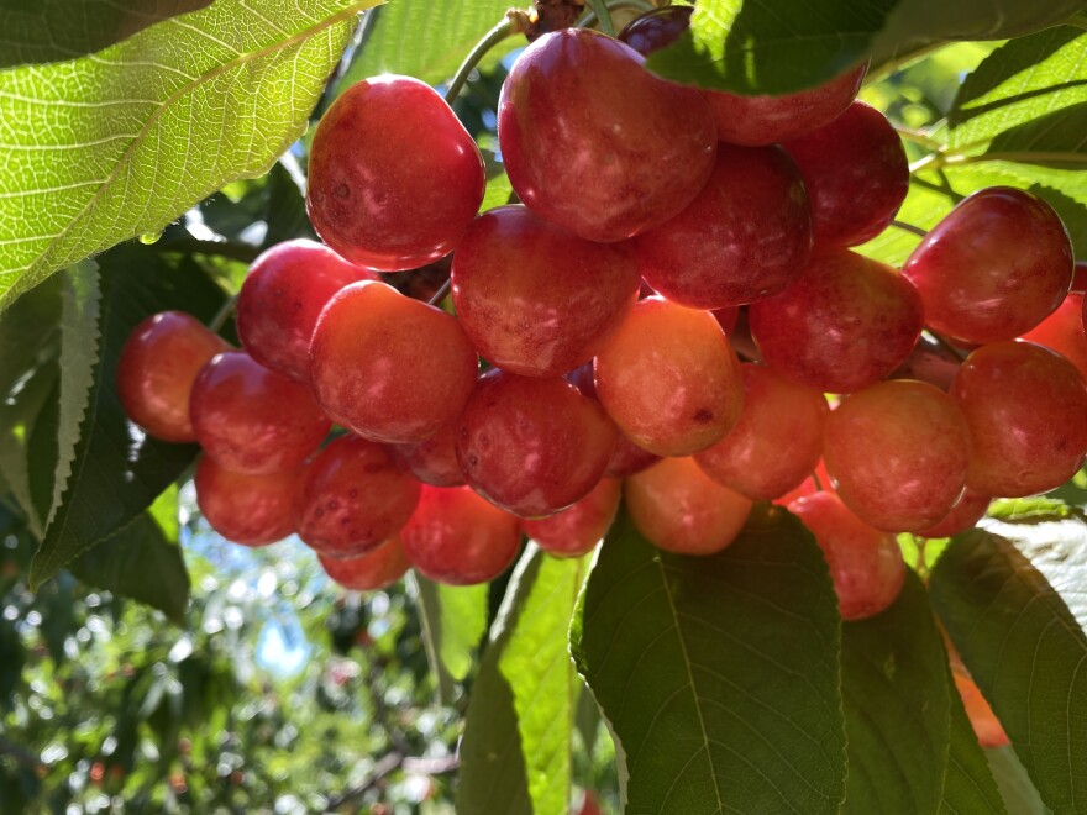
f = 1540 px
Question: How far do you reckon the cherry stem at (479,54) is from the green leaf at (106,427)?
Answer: 8 centimeters

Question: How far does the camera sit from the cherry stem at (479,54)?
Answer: 21 centimeters

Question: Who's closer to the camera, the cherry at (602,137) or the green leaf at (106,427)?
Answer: the cherry

